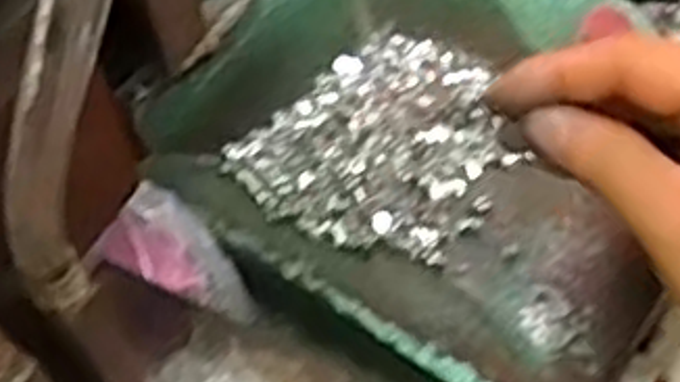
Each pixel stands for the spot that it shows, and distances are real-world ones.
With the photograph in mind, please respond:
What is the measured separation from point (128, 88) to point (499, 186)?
5.70 inches

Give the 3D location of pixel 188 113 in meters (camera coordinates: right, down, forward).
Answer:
(-0.057, -0.029, 0.463)

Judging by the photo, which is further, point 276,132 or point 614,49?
point 276,132

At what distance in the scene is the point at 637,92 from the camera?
35.2 centimetres

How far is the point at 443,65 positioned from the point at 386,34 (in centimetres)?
3.1

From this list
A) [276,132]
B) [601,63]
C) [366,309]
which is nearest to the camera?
[601,63]

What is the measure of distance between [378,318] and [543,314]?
0.187 ft

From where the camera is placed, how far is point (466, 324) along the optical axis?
412 millimetres

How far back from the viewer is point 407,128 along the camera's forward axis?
0.462m

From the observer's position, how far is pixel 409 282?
1.401 ft

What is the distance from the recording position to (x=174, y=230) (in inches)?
16.39

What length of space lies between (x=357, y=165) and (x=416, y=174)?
22 millimetres

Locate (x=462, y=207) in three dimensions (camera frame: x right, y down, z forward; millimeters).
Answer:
(45, 6, 444)

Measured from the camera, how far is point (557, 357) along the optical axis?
1.319 feet

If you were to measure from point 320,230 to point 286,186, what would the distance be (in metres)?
0.023

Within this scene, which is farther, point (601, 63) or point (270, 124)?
point (270, 124)

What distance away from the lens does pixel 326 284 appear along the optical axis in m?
0.417

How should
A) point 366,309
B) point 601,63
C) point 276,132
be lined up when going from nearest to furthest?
point 601,63
point 366,309
point 276,132

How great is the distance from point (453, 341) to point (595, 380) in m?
0.049

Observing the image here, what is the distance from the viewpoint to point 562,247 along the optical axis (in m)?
0.433

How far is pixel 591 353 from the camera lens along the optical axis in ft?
1.316

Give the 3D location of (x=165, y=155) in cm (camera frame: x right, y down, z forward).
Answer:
(-6.4, -1.3, 45.5)

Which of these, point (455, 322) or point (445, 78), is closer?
point (455, 322)
